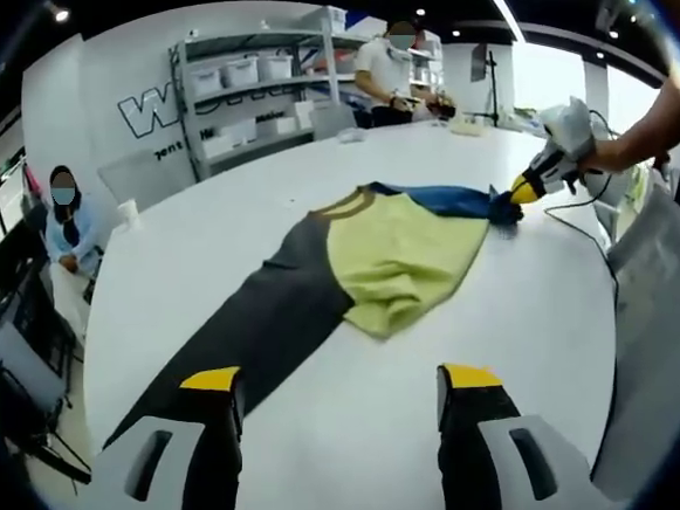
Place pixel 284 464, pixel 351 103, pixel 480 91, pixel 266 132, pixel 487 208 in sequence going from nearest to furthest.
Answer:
pixel 284 464, pixel 487 208, pixel 266 132, pixel 351 103, pixel 480 91

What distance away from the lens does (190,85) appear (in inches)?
52.36

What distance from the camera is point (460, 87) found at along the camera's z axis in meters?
3.82

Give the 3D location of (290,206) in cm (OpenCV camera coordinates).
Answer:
(-9.7, -9.6, 47.7)

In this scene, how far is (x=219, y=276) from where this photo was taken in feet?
1.03

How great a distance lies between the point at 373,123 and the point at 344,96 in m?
1.90

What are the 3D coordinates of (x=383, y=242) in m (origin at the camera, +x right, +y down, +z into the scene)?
(0.056, -0.016, 0.320)

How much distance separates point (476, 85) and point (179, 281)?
554.5 centimetres

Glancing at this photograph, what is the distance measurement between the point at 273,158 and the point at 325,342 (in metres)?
0.91

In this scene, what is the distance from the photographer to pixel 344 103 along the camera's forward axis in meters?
3.07

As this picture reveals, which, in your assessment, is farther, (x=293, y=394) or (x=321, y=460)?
(x=293, y=394)

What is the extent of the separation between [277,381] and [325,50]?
2.81 m

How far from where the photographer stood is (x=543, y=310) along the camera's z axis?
195 millimetres

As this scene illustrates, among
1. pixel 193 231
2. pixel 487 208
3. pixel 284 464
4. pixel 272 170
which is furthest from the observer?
pixel 272 170

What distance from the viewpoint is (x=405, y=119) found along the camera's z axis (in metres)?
1.56

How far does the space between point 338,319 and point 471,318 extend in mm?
130

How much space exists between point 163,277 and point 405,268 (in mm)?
365

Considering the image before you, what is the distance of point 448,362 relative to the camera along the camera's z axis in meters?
0.18

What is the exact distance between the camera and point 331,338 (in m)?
0.22

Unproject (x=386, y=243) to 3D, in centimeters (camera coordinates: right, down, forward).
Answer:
(6.0, -1.4, 31.6)

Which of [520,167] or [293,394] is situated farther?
[520,167]

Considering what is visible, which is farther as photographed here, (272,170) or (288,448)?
(272,170)

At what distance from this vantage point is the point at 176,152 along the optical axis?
1.92 metres
